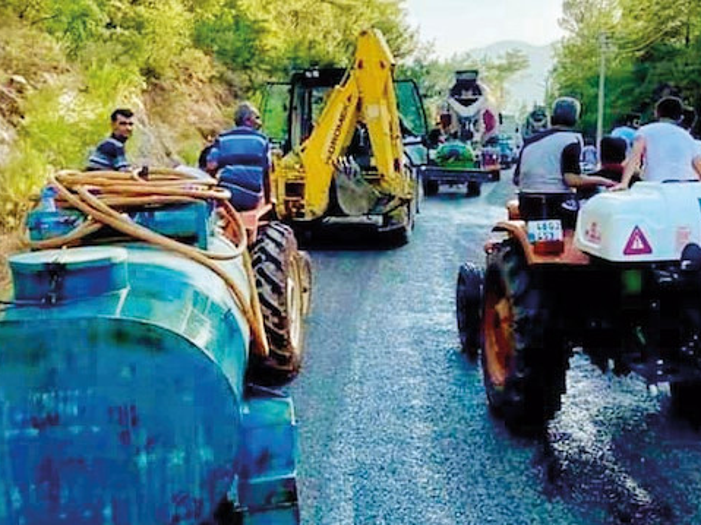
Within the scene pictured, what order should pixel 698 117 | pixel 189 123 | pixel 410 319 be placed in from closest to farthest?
pixel 410 319 → pixel 189 123 → pixel 698 117

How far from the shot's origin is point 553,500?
4526mm

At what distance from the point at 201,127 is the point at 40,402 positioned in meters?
18.1

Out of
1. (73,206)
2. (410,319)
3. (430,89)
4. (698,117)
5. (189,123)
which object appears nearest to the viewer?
(73,206)

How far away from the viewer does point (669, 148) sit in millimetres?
5427

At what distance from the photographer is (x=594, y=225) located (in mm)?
4672

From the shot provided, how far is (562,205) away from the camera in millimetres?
5775

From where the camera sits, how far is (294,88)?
1434cm

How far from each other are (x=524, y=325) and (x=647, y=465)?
0.97 metres

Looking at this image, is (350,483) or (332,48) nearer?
(350,483)

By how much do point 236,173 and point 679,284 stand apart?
3367mm

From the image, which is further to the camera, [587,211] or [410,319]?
[410,319]

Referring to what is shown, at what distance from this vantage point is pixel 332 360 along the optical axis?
7.11 m

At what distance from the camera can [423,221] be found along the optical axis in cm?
1654

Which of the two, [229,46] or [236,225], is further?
[229,46]

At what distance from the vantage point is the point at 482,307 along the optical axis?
6.37 meters

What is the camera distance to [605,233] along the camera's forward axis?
178 inches

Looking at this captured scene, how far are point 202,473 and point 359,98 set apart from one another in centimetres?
959

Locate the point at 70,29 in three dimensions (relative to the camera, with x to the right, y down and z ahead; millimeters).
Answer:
(-3920, -3267, 13584)

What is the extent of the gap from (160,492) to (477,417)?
303cm

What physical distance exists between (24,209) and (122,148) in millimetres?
3143

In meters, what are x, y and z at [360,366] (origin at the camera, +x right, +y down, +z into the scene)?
(0.08, 0.76, 6.95)

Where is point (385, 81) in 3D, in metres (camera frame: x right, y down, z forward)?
(0.45, -2.31, 12.16)
